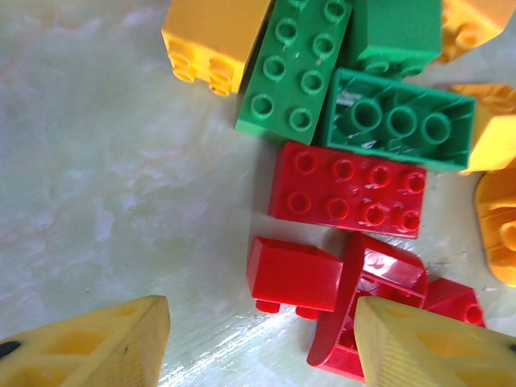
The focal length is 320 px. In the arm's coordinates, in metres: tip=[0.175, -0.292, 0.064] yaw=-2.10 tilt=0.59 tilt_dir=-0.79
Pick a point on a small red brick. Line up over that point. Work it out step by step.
Small red brick: pixel (295, 274)
Where the gripper would land: (249, 273)
Error right in the image ≈ 0.017 m
Error up in the image ≈ 0.001 m
Image right, in the arm's axes = (cos(yaw), sin(yaw)) = (cos(-2.10), sin(-2.10)) = (-0.505, -0.863)
Image up, in the arm's axes = (-sin(yaw), cos(yaw)) = (0.863, -0.505)
Move = error right × image right + error up × image up = 0.017 × (-0.505, -0.863) + 0.001 × (0.863, -0.505) = (-0.008, -0.015) m
Goal = tip + move = (0.175, -0.292) + (-0.008, -0.015) = (0.167, -0.307) m
Length of the move = √((-0.008)² + (-0.015)²) = 0.017 m
Lined up before moving (within 0.02 m)? 0.017 < 0.02, so yes
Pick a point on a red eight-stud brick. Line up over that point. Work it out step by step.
Red eight-stud brick: pixel (346, 189)
Where the gripper would land: (249, 273)
Error right in the image ≈ 0.039 m
Error up in the image ≈ 0.034 m
Image right, in the arm's axes = (cos(yaw), sin(yaw)) = (cos(-2.10), sin(-2.10)) = (-0.505, -0.863)
Image up, in the arm's axes = (-sin(yaw), cos(yaw)) = (0.863, -0.505)
Move = error right × image right + error up × image up = 0.039 × (-0.505, -0.863) + 0.034 × (0.863, -0.505) = (0.010, -0.051) m
Goal = tip + move = (0.175, -0.292) + (0.010, -0.051) = (0.185, -0.343) m
Length of the move = √(0.010² + (-0.051)²) = 0.052 m
Lined up before moving (within 0.02 m)? 0.052 ≥ 0.02, so no
